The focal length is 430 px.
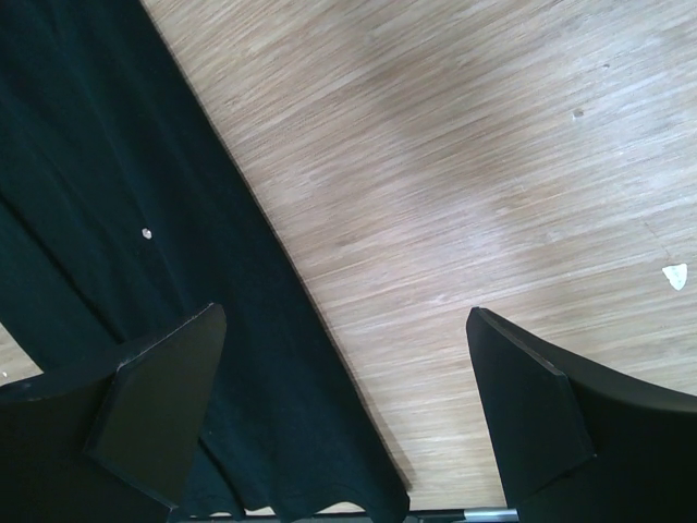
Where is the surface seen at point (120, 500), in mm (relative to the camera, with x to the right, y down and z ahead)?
(-46, 48, 85)

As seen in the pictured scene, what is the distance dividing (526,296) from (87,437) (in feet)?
0.665

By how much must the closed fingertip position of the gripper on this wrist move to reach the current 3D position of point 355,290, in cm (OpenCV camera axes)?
(0.6, -0.1, 10.1)

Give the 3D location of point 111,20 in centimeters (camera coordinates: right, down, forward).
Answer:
(-12.2, -12.3, 21.5)

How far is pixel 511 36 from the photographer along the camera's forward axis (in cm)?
17.2

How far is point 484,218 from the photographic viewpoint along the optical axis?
209 millimetres

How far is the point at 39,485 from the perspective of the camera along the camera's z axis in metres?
0.065

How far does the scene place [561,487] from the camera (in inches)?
3.23

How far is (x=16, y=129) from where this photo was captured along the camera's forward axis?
26.4 cm

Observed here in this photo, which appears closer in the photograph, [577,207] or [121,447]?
[121,447]

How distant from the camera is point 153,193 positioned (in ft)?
0.838

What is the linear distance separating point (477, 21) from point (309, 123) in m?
0.088

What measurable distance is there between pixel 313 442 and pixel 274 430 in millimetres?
31

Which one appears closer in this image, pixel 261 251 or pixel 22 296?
pixel 261 251

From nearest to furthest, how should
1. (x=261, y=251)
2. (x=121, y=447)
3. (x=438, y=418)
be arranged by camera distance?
(x=121, y=447)
(x=261, y=251)
(x=438, y=418)

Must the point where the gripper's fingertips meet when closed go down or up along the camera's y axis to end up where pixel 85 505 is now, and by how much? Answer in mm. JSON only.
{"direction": "down", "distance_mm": 26}

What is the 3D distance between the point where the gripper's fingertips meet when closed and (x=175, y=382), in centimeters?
6.0

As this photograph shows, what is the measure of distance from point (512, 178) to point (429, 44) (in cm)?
7.0

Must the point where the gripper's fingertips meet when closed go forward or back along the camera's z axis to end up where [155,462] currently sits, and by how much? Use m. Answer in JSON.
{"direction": "back", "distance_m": 0.051}

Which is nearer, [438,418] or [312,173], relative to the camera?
[312,173]

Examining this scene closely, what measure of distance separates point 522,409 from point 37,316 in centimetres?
38.3

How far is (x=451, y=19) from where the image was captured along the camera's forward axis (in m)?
0.175

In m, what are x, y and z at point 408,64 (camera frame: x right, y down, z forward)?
(0.026, -0.087, 0.188)

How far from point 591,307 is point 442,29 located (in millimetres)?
151

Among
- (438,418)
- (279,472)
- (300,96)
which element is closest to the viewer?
(300,96)

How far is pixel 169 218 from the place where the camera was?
0.260 metres

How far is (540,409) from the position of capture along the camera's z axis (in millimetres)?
91
